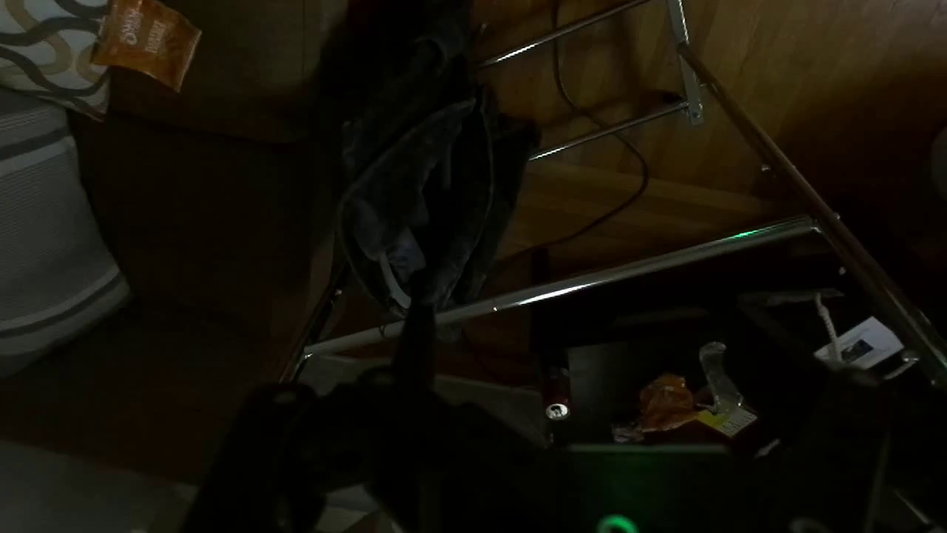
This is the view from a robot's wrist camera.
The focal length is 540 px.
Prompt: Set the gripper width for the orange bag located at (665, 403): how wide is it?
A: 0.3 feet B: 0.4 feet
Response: B

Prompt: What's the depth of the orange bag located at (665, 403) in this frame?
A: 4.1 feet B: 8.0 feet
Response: A

